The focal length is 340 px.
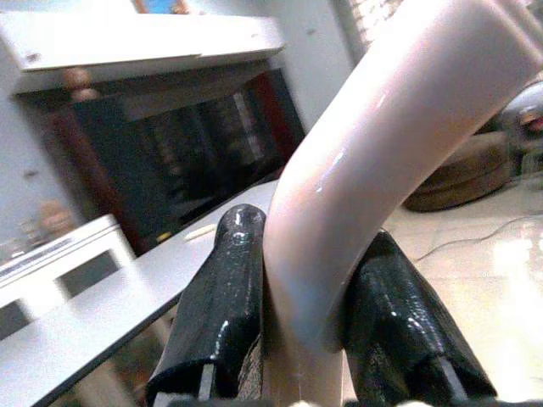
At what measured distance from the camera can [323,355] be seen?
73 mm

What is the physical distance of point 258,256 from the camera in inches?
2.72

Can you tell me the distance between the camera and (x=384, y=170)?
0.195ft

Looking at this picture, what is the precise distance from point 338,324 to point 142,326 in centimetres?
81.9

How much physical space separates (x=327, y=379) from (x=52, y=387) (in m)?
0.817

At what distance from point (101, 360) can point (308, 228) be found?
811 millimetres

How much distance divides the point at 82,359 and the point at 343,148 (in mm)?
875

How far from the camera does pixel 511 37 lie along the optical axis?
6.6cm

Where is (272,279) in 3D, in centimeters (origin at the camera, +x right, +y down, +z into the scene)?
(0.0, 1.6, 6.8)

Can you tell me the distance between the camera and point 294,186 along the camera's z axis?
2.54 inches

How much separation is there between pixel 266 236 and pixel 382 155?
1.08 inches

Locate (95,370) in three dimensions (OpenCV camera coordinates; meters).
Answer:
(-0.358, 0.348, 0.694)

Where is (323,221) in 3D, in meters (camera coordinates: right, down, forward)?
(0.009, 0.004, 0.061)

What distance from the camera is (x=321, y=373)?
0.246 feet

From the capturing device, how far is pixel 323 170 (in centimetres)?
6.1

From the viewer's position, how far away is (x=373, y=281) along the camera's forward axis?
0.205ft

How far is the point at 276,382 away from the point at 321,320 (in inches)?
0.81

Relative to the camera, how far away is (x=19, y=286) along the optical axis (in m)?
1.092
